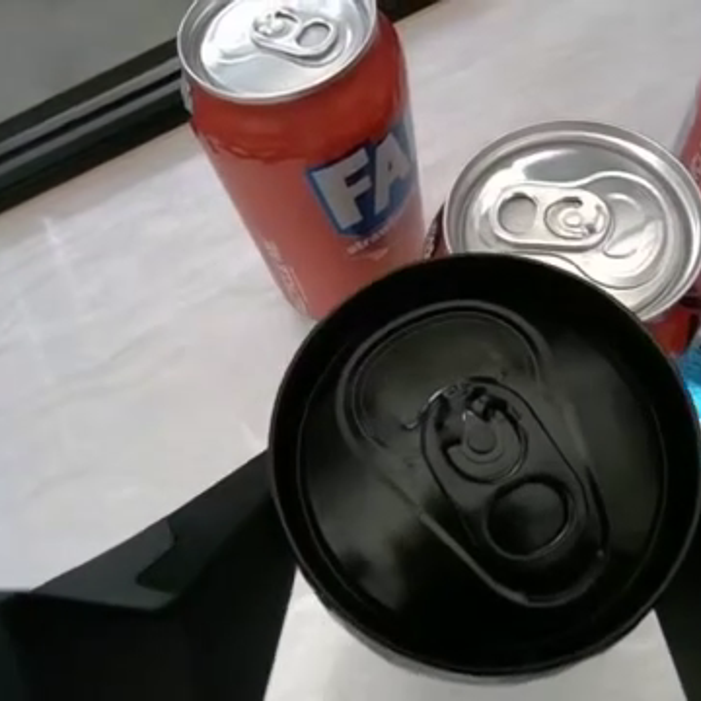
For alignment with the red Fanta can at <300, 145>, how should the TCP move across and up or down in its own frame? Aligning the claw with the red Fanta can at <300, 145> in the end effector's frame takes 35 mm left and 51 mm up.
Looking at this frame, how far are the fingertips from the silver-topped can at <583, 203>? Straight-line range from the fingertips to the silver-topped can at <583, 203>: 66 mm.
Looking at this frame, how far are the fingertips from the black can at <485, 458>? Straight-line range from the fingertips to the black can at <485, 458>: 26 mm.
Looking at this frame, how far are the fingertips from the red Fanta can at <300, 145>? Straight-line range from the fingertips to the red Fanta can at <300, 145>: 103 mm.
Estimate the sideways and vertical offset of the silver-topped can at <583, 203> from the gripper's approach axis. To line the gripper up with the silver-topped can at <583, 203> in its own frame, it should move 31 mm right and 40 mm up.
